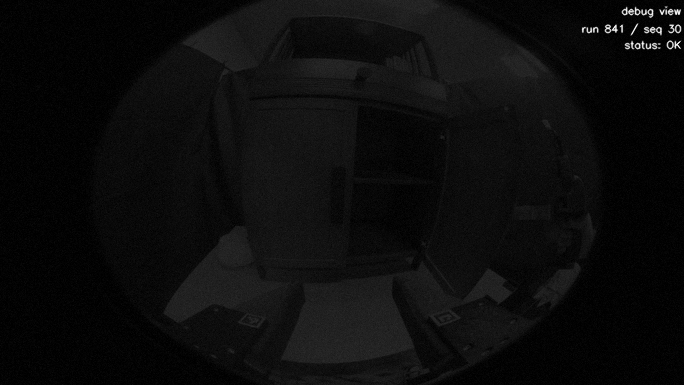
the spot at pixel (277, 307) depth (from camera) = 8.7 cm
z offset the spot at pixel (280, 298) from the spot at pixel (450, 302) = 2.1 cm
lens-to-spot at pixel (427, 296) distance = 9.1 cm
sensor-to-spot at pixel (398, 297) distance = 10.8 cm
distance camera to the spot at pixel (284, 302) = 9.3 cm
